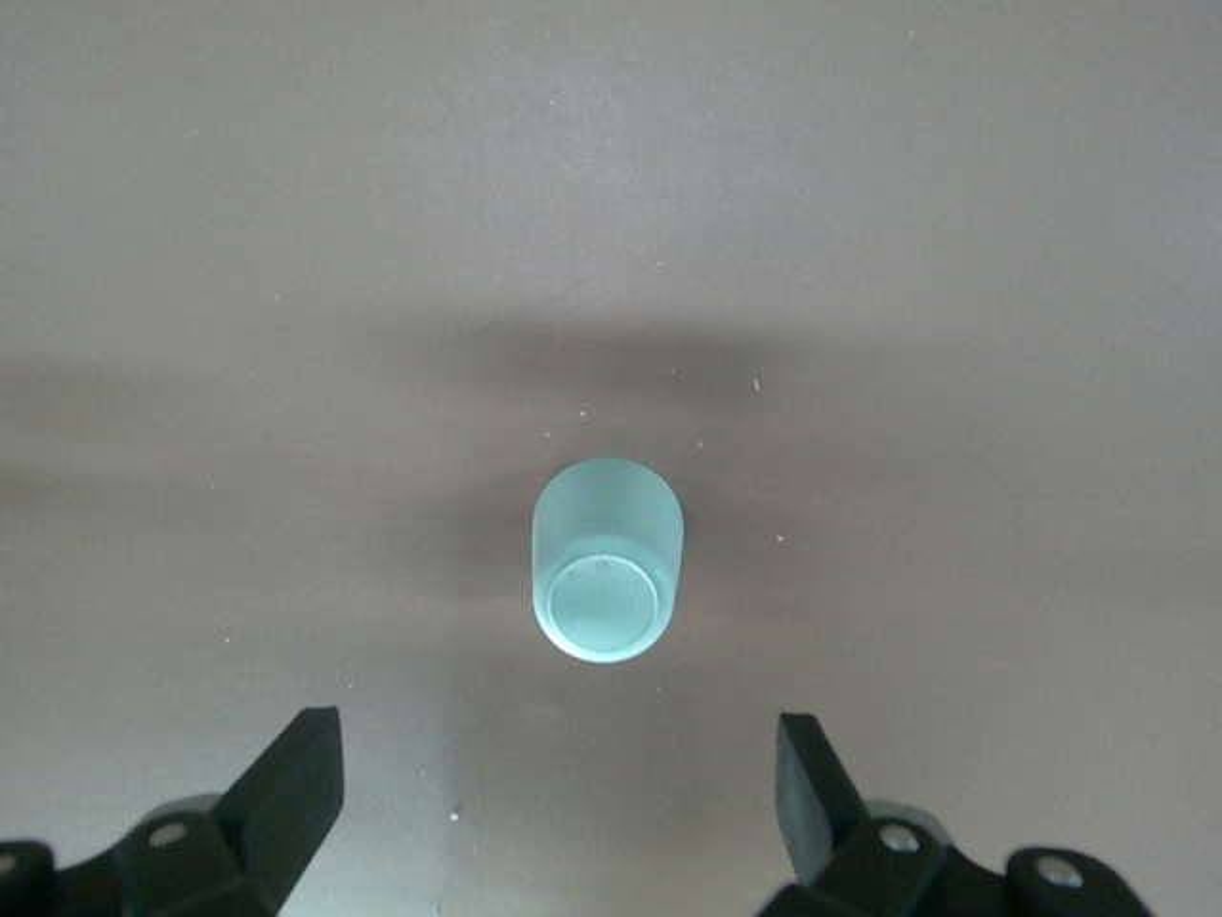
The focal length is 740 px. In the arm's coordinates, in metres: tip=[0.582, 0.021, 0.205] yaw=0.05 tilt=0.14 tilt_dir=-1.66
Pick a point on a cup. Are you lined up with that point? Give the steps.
Cup: at (606, 562)
Where the gripper would land: (591, 522)
Error right in the picture: about 0.005 m
Error up in the picture: about -0.011 m
Picture right, in the arm's axes = (cos(yaw), sin(yaw)) = (cos(0.05), sin(0.05)) = (0.999, 0.050)
Picture up, in the arm's axes = (-sin(yaw), cos(yaw)) = (-0.050, 0.999)
Move = error right * picture right + error up * picture up = 0.005 * (0.999, 0.050) + (-0.011) * (-0.050, 0.999) = (0.006, -0.011) m
New position = tip + move = (0.582, 0.021) + (0.006, -0.011) = (0.588, 0.010) m
Distance to move = sqrt(0.006^2 + (-0.011)^2) = 0.013 m
Lined up (within 0.02 m)? 0.013 < 0.02, so yes
